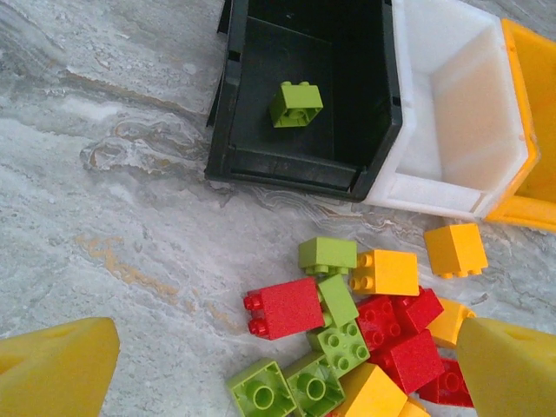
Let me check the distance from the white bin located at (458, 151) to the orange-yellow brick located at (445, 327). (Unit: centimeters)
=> 16.3 cm
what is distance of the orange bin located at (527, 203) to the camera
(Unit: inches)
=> 11.9 in
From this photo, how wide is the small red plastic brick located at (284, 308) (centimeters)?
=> 3.1 cm
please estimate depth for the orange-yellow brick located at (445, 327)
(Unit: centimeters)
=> 26.1 cm
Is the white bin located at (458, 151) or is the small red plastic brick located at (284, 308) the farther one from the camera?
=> the white bin
